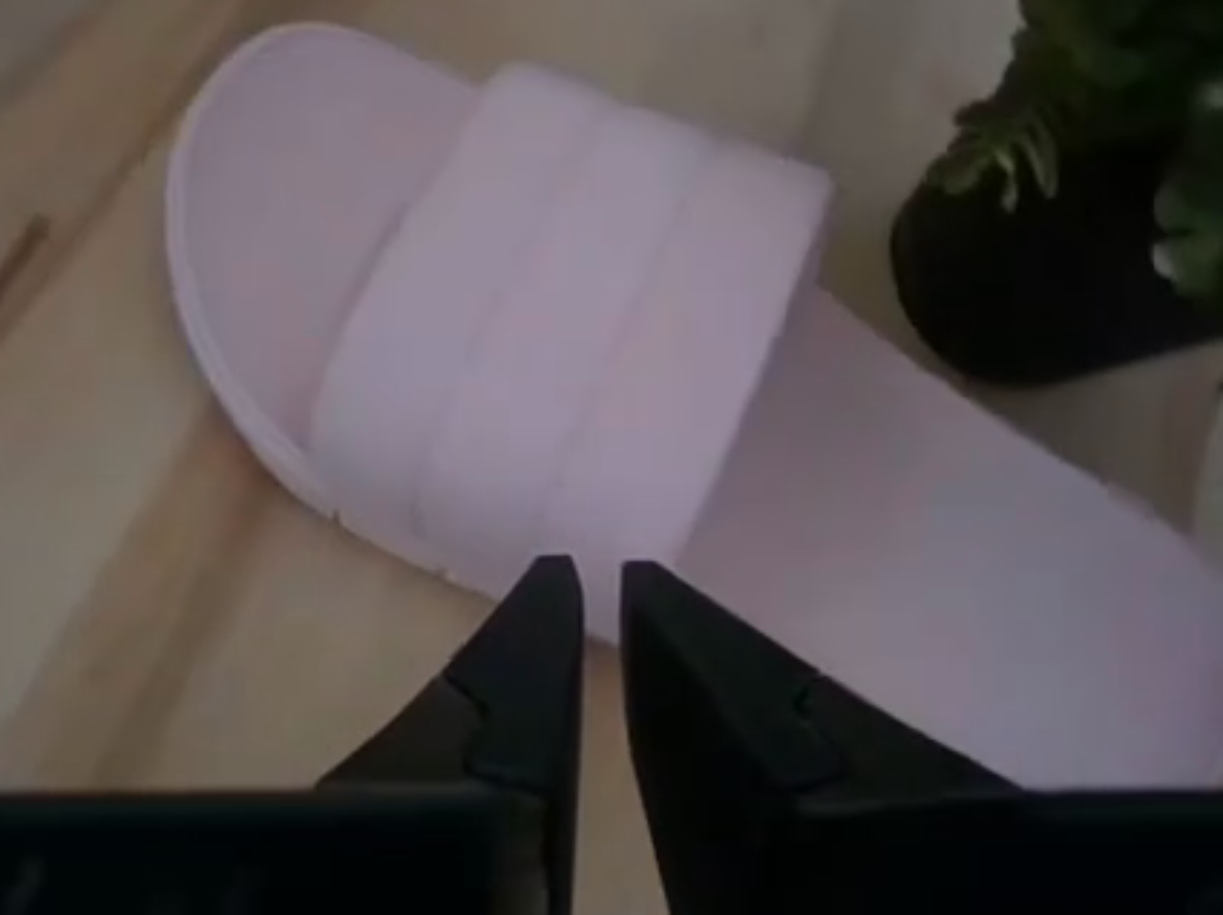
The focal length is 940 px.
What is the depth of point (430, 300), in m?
0.170
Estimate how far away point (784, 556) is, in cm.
19.9
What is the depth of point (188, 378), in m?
0.202
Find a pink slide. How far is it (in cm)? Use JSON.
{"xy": [539, 363], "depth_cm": 16.3}
